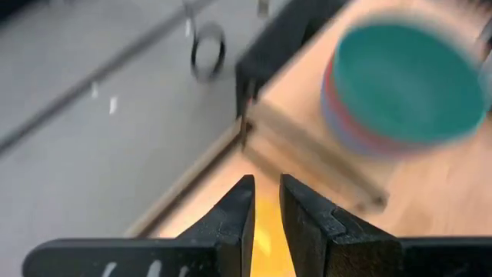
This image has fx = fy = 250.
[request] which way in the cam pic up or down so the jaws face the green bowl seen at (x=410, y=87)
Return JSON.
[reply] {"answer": "up"}
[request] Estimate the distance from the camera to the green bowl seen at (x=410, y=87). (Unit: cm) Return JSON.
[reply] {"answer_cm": 27.4}
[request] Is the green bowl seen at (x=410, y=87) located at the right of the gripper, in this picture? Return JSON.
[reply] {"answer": true}
